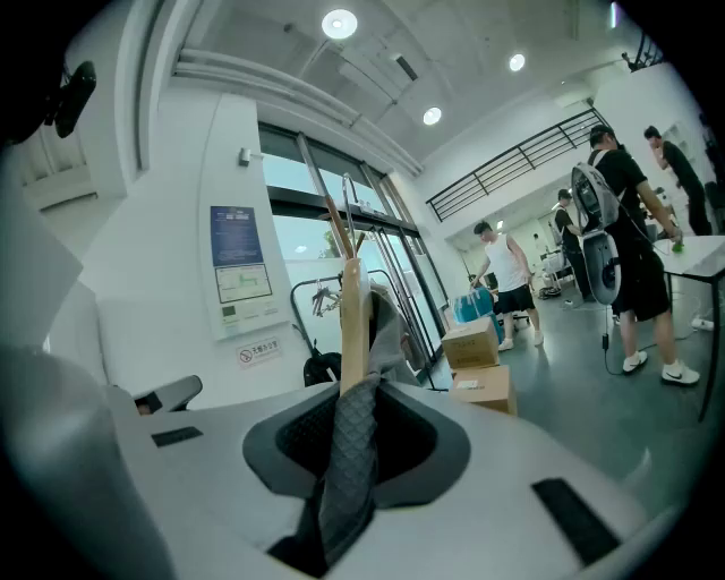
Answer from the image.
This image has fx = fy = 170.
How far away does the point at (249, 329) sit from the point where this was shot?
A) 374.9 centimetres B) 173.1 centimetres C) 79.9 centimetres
C
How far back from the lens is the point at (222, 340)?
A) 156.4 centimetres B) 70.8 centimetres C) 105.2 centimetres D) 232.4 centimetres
B
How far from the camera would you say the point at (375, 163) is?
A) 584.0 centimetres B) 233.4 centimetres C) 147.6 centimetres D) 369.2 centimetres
D
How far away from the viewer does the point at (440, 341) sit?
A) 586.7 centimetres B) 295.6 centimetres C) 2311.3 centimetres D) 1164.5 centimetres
B
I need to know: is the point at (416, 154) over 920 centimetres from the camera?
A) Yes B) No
B
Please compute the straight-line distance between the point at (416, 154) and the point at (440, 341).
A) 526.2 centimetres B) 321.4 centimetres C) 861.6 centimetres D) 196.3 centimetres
A
